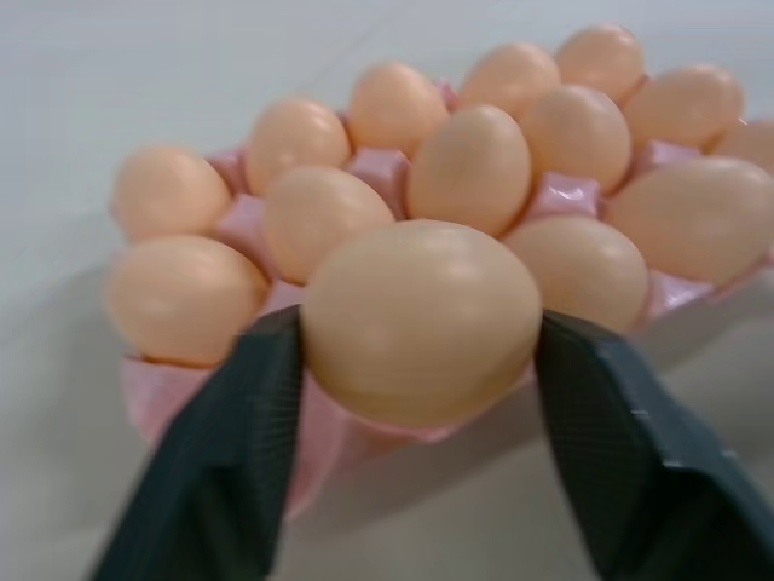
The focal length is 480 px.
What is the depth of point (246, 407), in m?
0.07
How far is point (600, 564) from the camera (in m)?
0.07
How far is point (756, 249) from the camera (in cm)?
12.7
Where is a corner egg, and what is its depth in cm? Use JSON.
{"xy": [576, 132], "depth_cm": 14.7}
